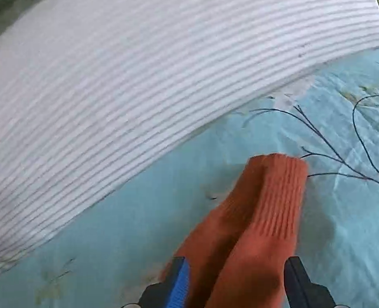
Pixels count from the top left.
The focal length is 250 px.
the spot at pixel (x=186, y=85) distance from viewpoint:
25.9 cm
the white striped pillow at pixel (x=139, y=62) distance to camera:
24.4 cm
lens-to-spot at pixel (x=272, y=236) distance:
13.0 cm
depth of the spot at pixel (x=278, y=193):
14.9 cm
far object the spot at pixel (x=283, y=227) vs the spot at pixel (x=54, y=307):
the spot at pixel (x=54, y=307)
